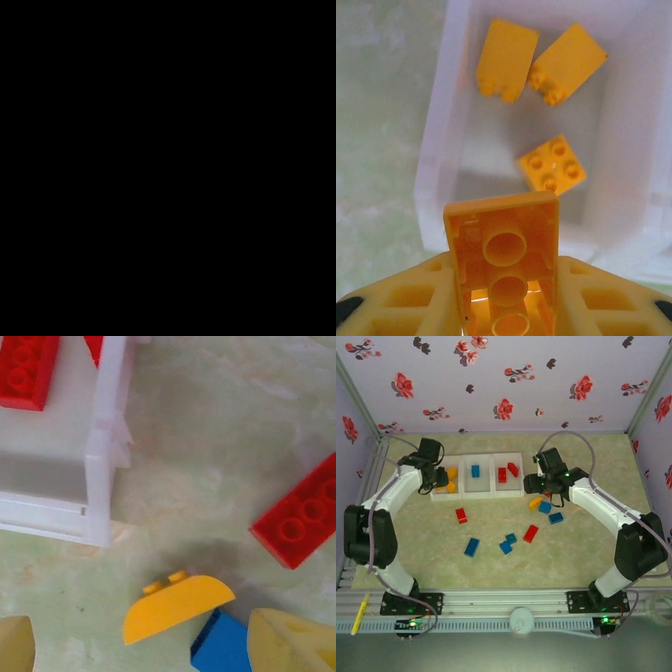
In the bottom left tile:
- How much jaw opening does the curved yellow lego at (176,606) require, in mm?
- 21 millimeters or so.
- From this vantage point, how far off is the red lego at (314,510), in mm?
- That's 208 millimeters.
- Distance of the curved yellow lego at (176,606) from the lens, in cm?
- 20 centimeters.
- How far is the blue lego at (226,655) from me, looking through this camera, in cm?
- The camera is 19 centimeters from the blue lego at (226,655).
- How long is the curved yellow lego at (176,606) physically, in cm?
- Estimated 6 centimeters.
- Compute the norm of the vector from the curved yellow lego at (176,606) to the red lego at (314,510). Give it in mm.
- About 94 millimeters.
